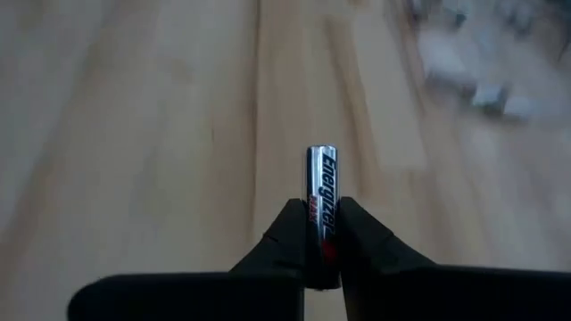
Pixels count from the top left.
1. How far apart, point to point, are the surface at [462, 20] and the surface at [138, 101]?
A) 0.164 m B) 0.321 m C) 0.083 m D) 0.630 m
B) 0.321 m
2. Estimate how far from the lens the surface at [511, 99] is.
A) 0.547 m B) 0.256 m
B) 0.256 m
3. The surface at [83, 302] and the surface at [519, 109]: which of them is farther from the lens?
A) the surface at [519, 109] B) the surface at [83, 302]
A) the surface at [519, 109]
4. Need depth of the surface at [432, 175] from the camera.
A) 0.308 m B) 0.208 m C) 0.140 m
B) 0.208 m
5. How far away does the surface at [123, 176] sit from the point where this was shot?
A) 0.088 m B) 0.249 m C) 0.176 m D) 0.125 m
C) 0.176 m
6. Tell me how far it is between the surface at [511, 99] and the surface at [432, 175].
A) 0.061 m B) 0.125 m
B) 0.125 m
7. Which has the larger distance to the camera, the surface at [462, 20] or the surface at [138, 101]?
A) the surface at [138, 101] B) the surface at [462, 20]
B) the surface at [462, 20]
